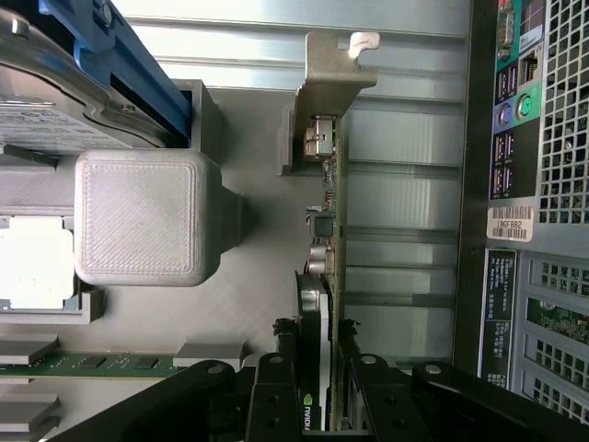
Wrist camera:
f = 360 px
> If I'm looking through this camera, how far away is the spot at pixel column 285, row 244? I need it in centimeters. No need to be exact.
around 22 centimeters
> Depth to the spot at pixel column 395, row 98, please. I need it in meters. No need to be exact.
around 0.22 meters
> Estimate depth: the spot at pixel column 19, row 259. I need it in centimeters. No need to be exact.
around 20 centimeters
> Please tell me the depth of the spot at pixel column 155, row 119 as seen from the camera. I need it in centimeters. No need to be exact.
around 14 centimeters
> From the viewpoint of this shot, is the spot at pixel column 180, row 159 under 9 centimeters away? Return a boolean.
true
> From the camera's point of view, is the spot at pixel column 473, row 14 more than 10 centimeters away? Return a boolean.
true
